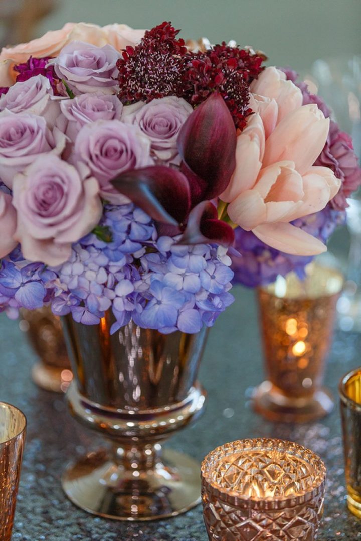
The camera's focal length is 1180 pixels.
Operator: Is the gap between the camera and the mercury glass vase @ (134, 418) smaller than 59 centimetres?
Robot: no
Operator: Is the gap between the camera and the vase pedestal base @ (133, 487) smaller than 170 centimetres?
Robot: yes
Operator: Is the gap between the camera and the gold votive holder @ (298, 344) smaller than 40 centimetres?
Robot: no
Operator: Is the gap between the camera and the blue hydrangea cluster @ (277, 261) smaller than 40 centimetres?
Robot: no
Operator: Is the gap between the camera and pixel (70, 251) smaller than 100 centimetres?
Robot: yes
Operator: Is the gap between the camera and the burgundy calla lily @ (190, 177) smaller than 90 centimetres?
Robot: yes
